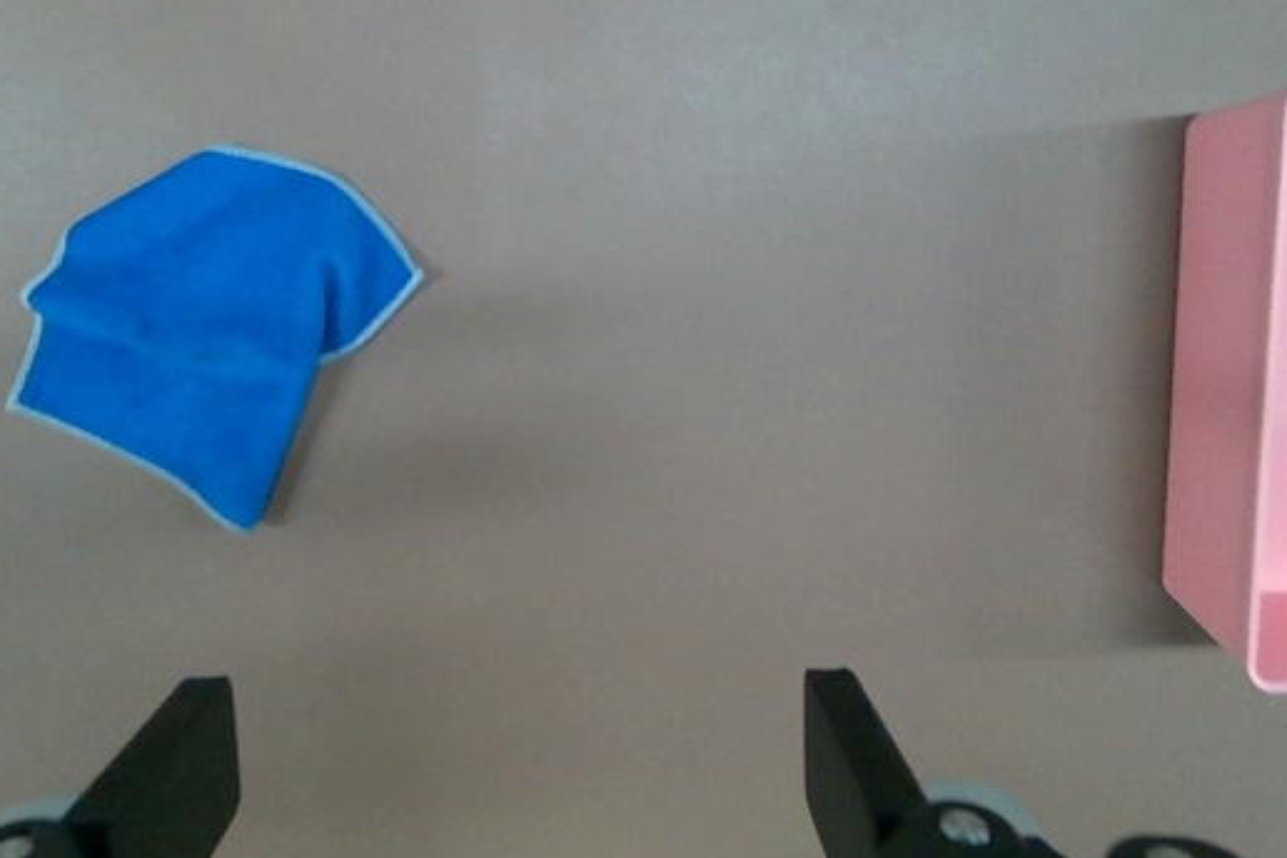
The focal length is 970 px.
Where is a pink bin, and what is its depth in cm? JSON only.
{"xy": [1218, 357], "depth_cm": 53.5}
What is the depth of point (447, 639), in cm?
63.5
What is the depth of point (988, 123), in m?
0.57
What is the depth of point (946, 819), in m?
0.11
